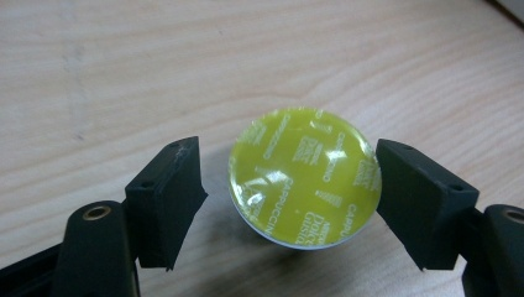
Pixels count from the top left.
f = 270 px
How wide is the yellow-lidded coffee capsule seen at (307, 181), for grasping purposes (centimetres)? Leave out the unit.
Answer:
4.9
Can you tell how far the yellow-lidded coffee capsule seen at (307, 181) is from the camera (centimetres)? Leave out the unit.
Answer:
8.6
